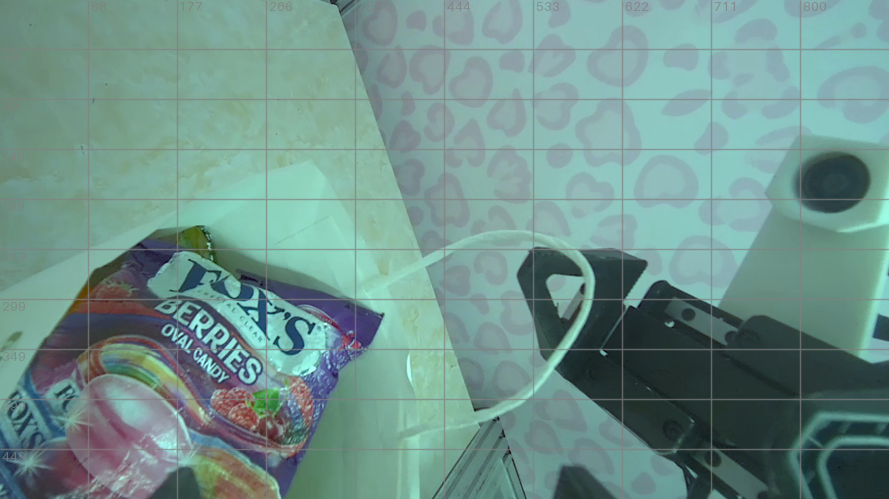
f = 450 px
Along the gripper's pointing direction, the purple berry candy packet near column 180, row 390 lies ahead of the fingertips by 7.1 cm.
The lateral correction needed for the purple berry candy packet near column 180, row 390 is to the left.
